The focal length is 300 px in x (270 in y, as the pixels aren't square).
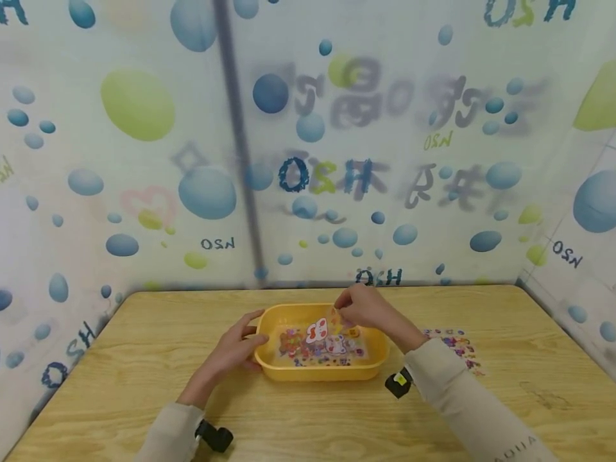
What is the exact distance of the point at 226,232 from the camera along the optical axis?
0.693 metres

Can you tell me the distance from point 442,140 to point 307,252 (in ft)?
1.309

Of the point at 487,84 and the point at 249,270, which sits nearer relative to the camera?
the point at 487,84

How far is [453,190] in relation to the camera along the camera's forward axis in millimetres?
669

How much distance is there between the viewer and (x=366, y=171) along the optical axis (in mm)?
639

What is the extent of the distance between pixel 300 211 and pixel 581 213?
0.567 metres

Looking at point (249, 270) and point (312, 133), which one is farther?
point (249, 270)

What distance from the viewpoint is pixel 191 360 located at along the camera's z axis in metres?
0.590

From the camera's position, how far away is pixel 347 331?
64.9cm

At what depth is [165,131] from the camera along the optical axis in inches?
22.16

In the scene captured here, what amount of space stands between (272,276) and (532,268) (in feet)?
2.095

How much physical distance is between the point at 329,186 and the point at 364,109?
0.178 meters

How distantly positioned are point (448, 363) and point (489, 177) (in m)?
0.448

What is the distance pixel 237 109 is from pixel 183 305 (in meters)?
0.511

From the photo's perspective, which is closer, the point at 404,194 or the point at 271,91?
the point at 271,91

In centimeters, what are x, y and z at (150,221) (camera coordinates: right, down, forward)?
(-35.0, -2.4, 67.3)

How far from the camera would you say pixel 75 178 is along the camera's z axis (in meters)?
0.575

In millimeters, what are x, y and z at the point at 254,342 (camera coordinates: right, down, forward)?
(-94, 218, 535)

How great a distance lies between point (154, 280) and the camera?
74.7 cm

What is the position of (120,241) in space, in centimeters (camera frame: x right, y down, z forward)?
(-42.3, 2.6, 67.9)

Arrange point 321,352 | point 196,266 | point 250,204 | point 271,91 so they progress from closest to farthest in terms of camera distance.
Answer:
1. point 271,91
2. point 321,352
3. point 250,204
4. point 196,266

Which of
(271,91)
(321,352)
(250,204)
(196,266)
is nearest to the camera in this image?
(271,91)

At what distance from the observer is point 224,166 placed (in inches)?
23.63
